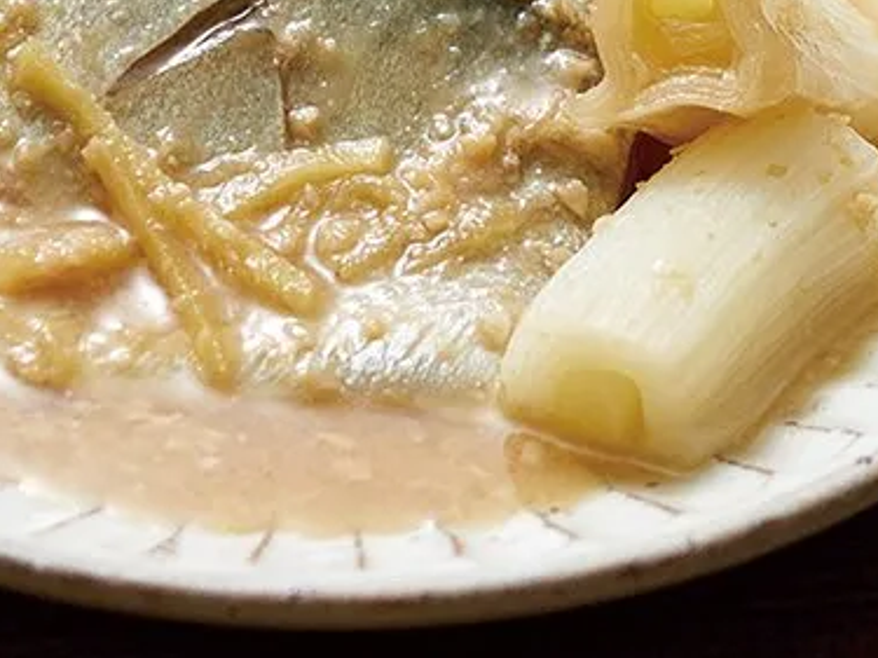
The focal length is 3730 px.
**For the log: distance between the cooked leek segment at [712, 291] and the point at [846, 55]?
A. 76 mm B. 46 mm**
B

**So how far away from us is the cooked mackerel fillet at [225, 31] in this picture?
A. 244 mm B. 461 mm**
B

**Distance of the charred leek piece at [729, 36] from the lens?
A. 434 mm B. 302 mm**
A

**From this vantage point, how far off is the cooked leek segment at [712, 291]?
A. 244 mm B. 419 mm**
B

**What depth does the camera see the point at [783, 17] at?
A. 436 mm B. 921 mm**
A

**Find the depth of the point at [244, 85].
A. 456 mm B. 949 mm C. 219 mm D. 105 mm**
A

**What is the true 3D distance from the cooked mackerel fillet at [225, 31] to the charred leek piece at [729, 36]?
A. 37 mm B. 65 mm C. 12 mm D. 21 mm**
B

